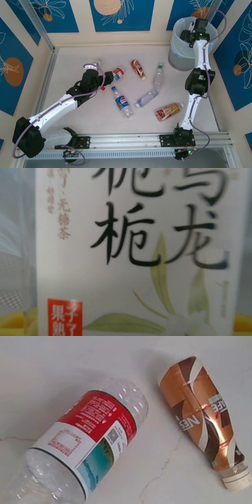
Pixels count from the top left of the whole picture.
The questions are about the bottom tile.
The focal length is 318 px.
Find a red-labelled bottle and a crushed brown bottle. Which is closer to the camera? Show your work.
Red-labelled bottle: pixel (80, 448), depth ~ 26.5 cm
Crushed brown bottle: pixel (204, 416), depth ~ 35.9 cm
Comparison: 26.5 < 35.9
Closer: red-labelled bottle
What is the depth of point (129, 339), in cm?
44.8
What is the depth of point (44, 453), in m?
0.259
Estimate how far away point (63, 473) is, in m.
0.251
